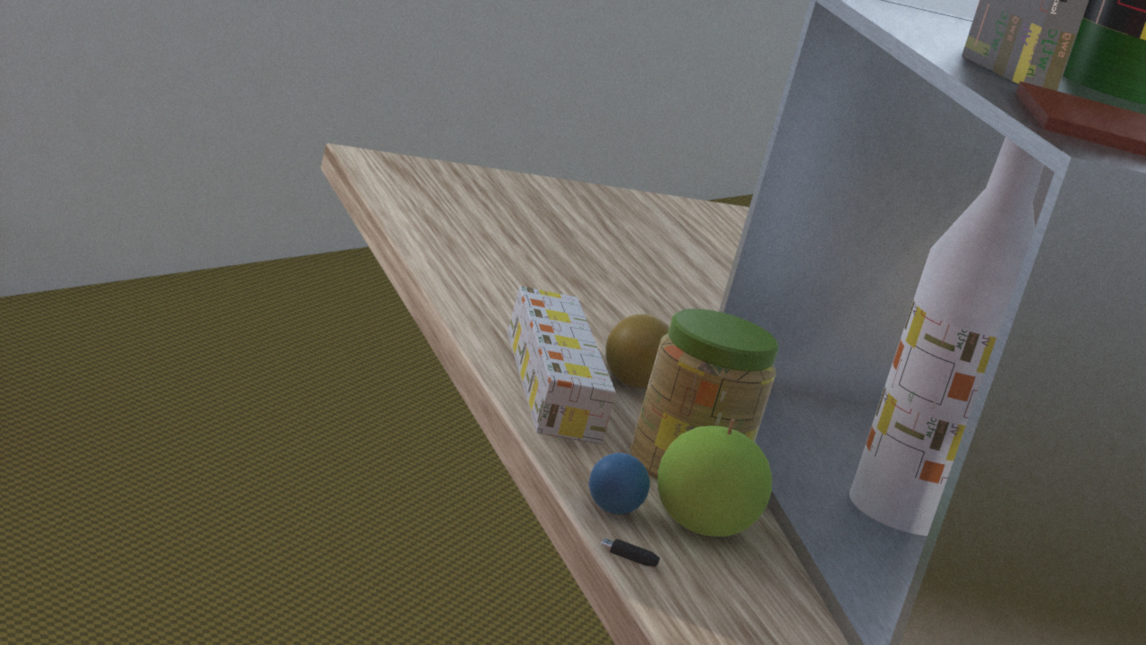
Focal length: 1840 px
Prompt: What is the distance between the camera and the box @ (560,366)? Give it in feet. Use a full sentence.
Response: In this image, the depth of the box @ (560,366) is roughly 4.3 feet.

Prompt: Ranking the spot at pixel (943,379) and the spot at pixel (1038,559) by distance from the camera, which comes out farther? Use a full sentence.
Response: Seen from the camera, of the spot at pixel (943,379) and the spot at pixel (1038,559) the further one is the spot at pixel (943,379).

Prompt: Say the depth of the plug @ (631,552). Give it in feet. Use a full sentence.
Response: The photo places the plug @ (631,552) at a depth of 3.7 feet.

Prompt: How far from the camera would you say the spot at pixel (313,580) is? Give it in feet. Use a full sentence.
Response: The spot at pixel (313,580) appears at a camera distance of 9.7 feet.

